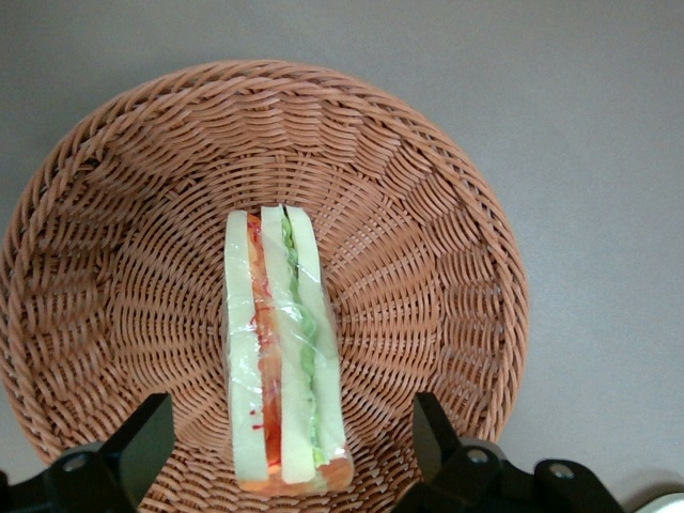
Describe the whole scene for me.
A wrapped sandwich with white bread and red and green fillings lies in a round, reddish-brown wicker basket. The basket sits on a plain grey surface. Two black gripper fingers reach in from the bottom of the view, spread apart.
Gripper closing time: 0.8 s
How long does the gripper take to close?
0.8 s
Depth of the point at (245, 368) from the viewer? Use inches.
7 inches from the camera.
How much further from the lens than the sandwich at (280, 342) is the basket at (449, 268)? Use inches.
About 3 inches.
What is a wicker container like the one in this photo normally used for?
It is normally used for holding, carrying or serving things such as food.
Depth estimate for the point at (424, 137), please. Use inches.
Depth: 8 inches.
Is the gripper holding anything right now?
No, its jaws are open and empty.
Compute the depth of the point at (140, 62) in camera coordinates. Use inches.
It's 10 inches away.
